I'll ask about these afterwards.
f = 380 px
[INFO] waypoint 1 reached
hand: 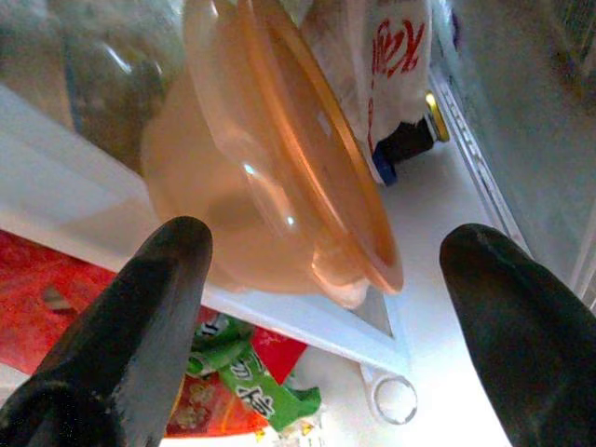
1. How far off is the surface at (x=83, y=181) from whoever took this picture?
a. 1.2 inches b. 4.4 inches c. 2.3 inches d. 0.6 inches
b
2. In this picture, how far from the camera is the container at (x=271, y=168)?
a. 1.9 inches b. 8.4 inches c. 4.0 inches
c
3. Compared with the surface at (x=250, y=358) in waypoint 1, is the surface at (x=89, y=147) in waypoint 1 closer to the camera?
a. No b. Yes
b
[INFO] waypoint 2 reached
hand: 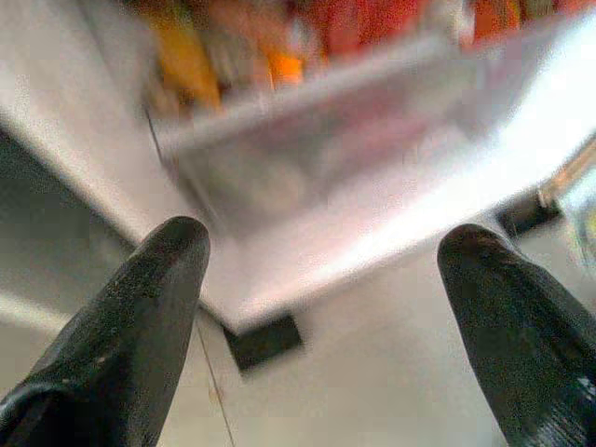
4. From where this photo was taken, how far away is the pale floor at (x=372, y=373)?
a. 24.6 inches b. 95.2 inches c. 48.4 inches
a
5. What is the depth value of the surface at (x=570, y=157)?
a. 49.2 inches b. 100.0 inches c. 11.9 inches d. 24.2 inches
d
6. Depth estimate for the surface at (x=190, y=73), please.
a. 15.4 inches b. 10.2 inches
a
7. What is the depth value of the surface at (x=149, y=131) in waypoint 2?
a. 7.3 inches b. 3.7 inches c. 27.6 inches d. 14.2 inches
d
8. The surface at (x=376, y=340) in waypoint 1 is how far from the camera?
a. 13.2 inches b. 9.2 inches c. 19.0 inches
a
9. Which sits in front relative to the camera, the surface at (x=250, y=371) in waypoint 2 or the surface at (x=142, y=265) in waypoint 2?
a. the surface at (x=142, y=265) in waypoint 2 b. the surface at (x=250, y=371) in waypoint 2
a
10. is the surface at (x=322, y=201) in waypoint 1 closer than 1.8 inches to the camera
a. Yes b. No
b
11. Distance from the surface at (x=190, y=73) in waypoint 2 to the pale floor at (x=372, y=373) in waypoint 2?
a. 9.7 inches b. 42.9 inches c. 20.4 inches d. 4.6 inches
c
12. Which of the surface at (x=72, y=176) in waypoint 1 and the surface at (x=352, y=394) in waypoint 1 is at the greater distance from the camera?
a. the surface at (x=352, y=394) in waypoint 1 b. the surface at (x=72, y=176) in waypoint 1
a
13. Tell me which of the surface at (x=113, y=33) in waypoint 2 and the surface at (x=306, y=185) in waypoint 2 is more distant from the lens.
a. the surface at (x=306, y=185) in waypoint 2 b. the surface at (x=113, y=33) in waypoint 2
a
